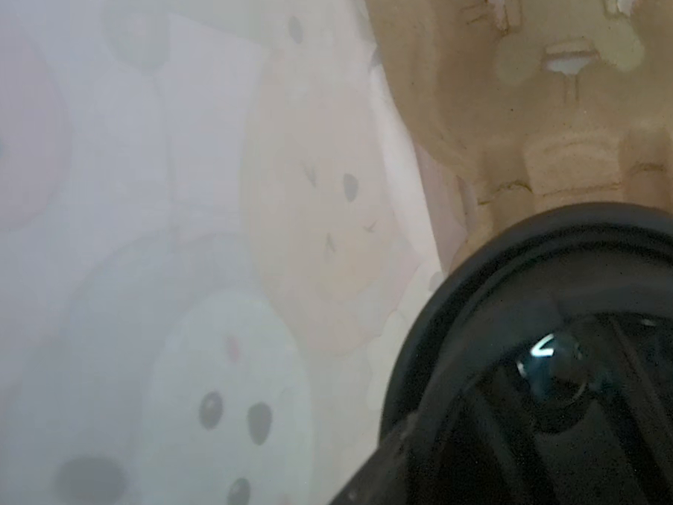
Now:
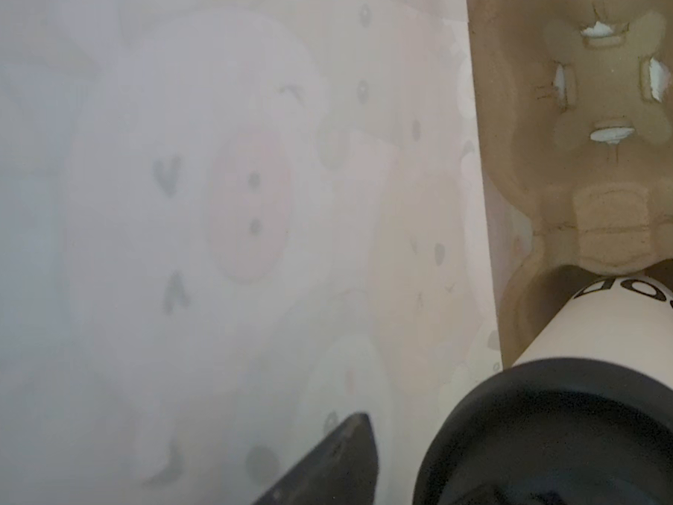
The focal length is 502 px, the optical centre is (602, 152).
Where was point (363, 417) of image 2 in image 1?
moved
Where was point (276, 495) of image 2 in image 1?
on the gripper
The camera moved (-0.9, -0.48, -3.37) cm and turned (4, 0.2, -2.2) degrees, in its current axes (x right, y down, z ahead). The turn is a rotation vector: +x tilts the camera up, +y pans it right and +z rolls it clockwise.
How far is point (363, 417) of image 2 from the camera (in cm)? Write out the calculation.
Same point in image 1: it moved, so can't triangulate
Depth by eye ≈ 9.1 cm
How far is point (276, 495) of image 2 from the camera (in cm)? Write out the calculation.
Same point in image 1: it moves with the camera, so can't triangulate
Depth by eye ≈ 7.1 cm
